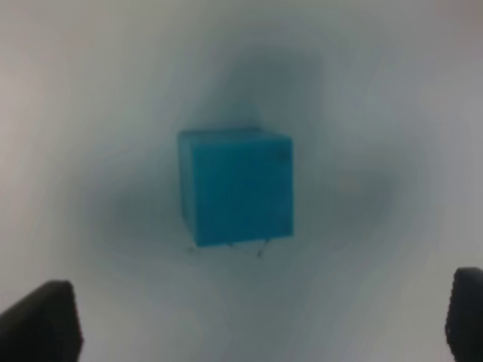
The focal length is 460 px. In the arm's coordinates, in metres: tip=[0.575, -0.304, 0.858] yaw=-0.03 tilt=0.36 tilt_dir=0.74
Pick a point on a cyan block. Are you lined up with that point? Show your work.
Cyan block: pixel (235, 186)
Going straight down, the gripper lands at: (206, 240)
Error right in the picture ≈ 0.011 m
Error up in the picture ≈ 0.020 m
Picture right, in the arm's axes = (cos(yaw), sin(yaw)) = (cos(-0.03), sin(-0.03)) = (1.000, -0.030)
Picture up, in the arm's axes = (-sin(yaw), cos(yaw)) = (0.030, 1.000)
Move = error right × picture right + error up × picture up = 0.011 × (1.000, -0.030) + 0.020 × (0.030, 1.000) = (0.012, 0.020) m
New position = tip + move = (0.575, -0.304) + (0.012, 0.020) = (0.587, -0.284) m
Length of the move = √(0.012² + 0.020²) = 0.023 m
Lined up (within 0.02 m)? 0.023 ≥ 0.02, so no
